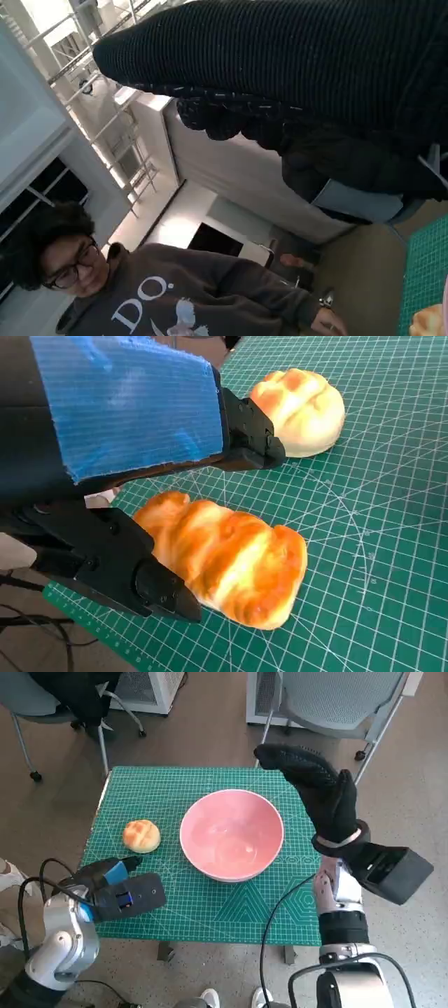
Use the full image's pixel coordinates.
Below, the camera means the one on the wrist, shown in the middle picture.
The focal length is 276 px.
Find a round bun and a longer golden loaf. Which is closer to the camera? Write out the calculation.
Round bun: at (300, 409), depth ≈ 19.7 cm
Longer golden loaf: at (231, 560), depth ≈ 13.9 cm
Compare the depths: 13.9 < 19.7
Closer to the camera: longer golden loaf
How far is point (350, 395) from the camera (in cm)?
25.0
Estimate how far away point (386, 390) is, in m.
0.242
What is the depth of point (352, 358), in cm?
28.0
